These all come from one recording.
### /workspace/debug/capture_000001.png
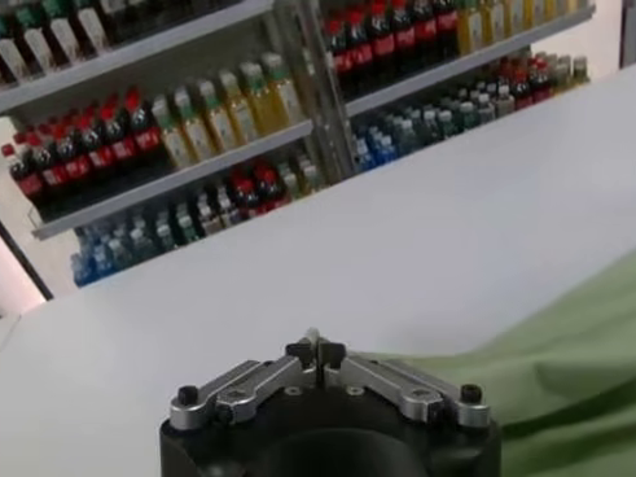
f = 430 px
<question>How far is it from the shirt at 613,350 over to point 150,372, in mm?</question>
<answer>It's about 376 mm.</answer>
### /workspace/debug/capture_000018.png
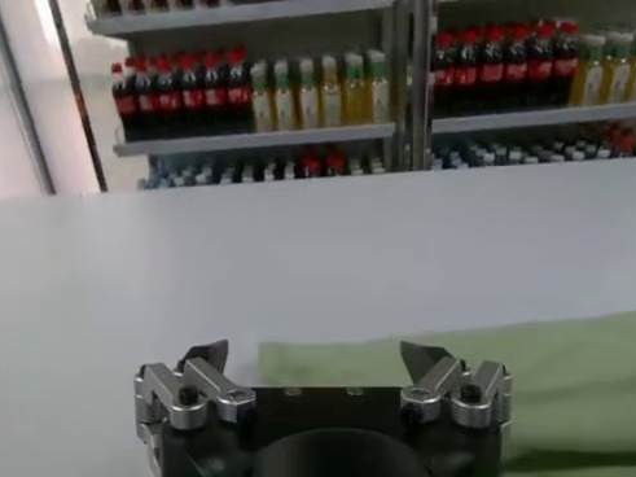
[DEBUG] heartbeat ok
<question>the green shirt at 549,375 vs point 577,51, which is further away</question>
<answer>Point 577,51 is further away.</answer>
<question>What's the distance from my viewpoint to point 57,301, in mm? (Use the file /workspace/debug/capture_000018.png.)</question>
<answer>It's roughly 395 mm from the lens.</answer>
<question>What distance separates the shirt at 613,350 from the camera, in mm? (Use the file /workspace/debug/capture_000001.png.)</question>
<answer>About 287 mm from the camera.</answer>
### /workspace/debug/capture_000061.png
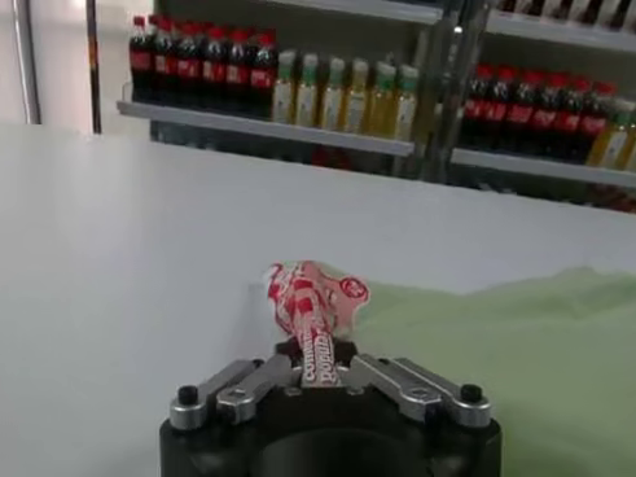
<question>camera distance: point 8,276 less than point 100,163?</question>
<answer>yes</answer>
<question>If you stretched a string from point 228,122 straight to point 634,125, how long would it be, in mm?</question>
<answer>Close to 1177 mm.</answer>
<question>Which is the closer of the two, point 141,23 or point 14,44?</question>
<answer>Closer: point 141,23</answer>
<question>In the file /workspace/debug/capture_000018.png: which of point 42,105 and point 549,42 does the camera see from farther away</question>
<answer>Point 42,105 is deeper.</answer>
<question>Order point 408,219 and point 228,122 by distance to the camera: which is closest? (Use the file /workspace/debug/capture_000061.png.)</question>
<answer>Point 408,219, I think.</answer>
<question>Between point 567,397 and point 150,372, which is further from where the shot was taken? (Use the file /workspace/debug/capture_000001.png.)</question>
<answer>I'd go with point 150,372.</answer>
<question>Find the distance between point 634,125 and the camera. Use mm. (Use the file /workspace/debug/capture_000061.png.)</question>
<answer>The depth is 1300 mm.</answer>
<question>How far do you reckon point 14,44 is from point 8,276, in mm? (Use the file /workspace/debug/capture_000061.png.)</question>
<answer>Somewhere around 2012 mm.</answer>
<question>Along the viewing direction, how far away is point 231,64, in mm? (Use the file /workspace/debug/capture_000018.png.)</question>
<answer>Close to 1257 mm.</answer>
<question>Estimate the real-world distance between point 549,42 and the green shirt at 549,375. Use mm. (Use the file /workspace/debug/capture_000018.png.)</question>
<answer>Around 1272 mm.</answer>
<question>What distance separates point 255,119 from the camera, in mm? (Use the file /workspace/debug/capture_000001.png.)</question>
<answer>It's roughly 1274 mm from the lens.</answer>
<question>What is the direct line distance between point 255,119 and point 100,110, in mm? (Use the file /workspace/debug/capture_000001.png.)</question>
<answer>Approximately 437 mm.</answer>
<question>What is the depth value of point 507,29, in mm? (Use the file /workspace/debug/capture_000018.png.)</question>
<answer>I'd estimate 1333 mm.</answer>
